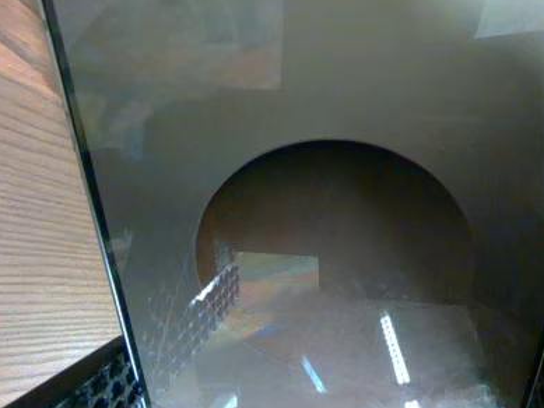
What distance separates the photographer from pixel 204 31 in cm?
6.4

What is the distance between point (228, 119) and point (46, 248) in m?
0.220

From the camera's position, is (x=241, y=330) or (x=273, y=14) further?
(x=241, y=330)

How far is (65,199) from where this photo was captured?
0.829ft

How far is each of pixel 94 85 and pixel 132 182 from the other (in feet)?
0.050

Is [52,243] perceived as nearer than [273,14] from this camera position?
No

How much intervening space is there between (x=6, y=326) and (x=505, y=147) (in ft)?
0.872

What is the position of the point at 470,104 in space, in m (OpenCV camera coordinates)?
(0.029, -0.014, 0.062)

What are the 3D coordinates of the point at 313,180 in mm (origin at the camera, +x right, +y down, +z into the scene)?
(7, -4, 71)

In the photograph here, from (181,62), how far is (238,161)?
1.6 cm

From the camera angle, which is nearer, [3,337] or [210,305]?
[210,305]

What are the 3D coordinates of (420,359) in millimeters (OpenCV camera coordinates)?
(28, 29, 81)

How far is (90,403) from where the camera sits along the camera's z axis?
0.274ft

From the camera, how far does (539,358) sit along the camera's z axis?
77mm

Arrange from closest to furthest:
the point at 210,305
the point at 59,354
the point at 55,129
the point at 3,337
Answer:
1. the point at 210,305
2. the point at 55,129
3. the point at 3,337
4. the point at 59,354

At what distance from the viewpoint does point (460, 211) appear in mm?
69

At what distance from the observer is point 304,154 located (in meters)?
0.070

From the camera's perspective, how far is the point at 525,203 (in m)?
0.067

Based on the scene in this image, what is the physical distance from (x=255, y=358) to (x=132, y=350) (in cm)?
2.3

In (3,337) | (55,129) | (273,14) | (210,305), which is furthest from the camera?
(3,337)

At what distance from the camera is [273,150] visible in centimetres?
7.0

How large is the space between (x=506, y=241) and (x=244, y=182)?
4.4cm

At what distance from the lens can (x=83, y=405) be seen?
8.1 cm
